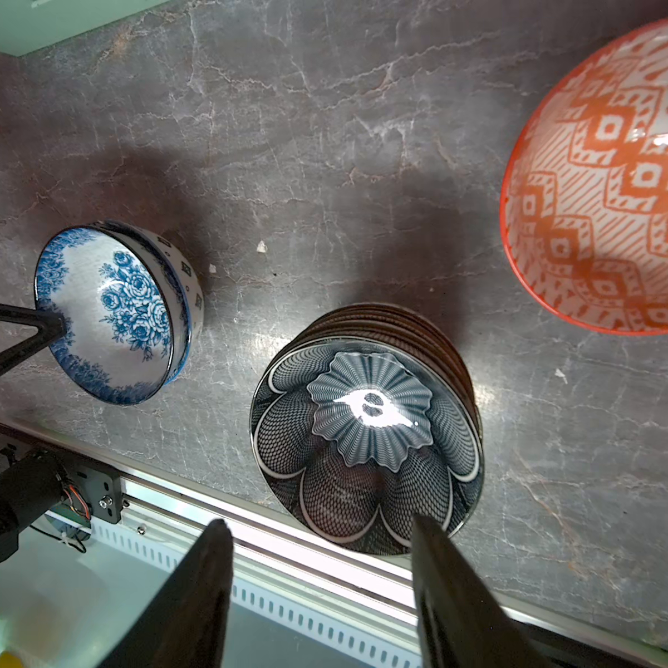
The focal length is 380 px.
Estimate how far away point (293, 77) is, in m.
0.240
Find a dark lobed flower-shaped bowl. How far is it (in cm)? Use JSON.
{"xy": [365, 427], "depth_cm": 22.8}
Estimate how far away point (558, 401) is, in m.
0.248
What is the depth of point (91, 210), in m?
0.322
